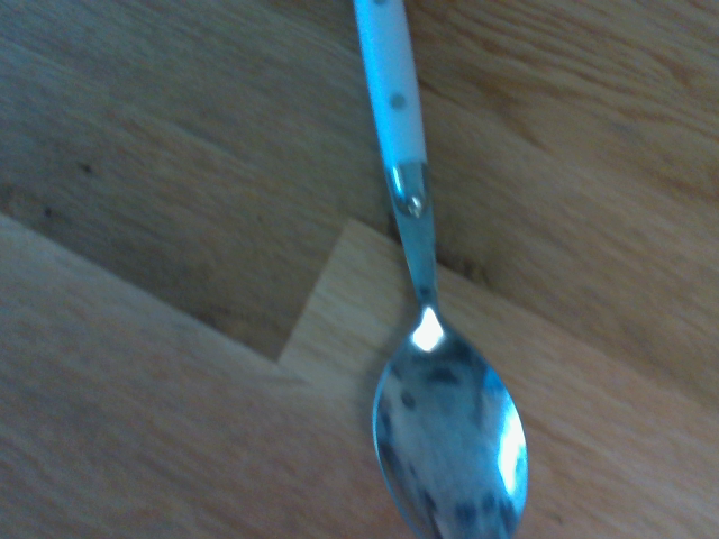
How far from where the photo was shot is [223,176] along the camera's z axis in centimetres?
22.3

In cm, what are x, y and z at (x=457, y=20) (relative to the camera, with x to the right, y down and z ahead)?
(3.4, -8.4, 23.8)

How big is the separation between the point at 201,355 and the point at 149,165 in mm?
64

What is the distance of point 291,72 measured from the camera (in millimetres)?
231

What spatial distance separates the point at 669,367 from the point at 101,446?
176 millimetres

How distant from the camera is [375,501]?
0.21 meters

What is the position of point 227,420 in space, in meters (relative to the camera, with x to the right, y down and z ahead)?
(-0.041, 0.048, 0.208)

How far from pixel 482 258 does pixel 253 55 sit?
10.3 cm

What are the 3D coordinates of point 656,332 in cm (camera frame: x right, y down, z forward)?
(9.4, 2.2, 21.9)

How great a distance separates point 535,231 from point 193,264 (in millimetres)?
111

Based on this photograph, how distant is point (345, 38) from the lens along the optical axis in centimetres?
23.5

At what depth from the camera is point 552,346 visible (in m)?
0.22

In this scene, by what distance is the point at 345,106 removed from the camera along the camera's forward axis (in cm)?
23.0

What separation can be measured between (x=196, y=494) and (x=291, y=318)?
0.194ft

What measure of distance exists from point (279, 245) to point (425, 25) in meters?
0.09

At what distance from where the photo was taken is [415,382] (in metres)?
0.21

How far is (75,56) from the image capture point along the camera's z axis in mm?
229

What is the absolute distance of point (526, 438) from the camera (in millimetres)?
211
